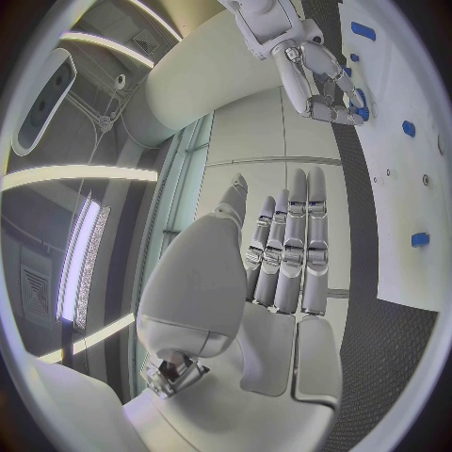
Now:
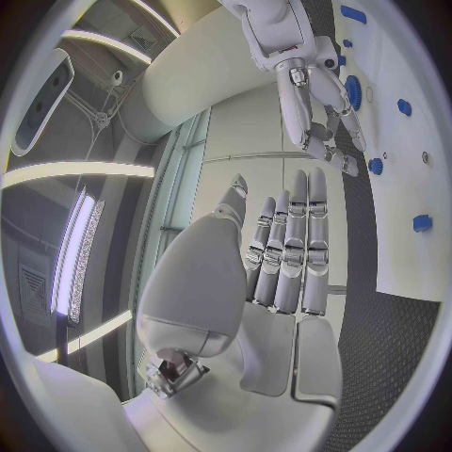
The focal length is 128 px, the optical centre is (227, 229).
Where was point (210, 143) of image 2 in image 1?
[213, 147]
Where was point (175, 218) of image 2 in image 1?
[178, 222]
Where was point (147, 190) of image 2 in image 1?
[150, 194]
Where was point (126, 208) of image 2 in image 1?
[129, 211]
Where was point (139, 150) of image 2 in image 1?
[142, 153]
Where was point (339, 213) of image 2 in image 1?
[341, 217]
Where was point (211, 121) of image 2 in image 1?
[214, 126]
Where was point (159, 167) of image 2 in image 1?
[162, 170]
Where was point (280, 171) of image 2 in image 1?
[282, 176]
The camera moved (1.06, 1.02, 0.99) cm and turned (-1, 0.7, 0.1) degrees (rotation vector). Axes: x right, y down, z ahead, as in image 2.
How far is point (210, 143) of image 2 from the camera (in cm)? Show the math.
In image 1: (213, 147)
Lens distortion: too large to triangulate
Depth by eye ≈ 132.3 cm
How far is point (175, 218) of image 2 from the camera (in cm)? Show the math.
In image 1: (178, 222)
Lens distortion: small
Without the rotation = (178, 222) rotated by (1, -0.7, -0.1) degrees = (176, 220)
Parallax in y = 220 − 218 = 2 px, too small to triangulate
Depth by eye ≈ 173.9 cm
